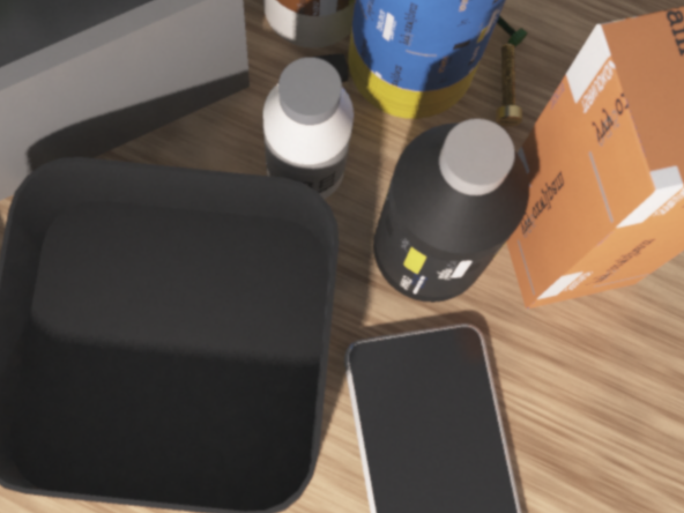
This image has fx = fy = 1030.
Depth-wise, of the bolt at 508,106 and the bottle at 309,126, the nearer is the bottle.
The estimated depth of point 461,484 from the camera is 551 mm.
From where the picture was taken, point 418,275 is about 534 mm away.
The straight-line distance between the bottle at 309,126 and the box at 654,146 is 177 mm.
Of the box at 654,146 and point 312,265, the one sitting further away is point 312,265.
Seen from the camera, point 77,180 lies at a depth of 550 mm.
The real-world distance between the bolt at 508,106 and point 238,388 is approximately 223 mm.
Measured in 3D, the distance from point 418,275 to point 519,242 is 69 mm.
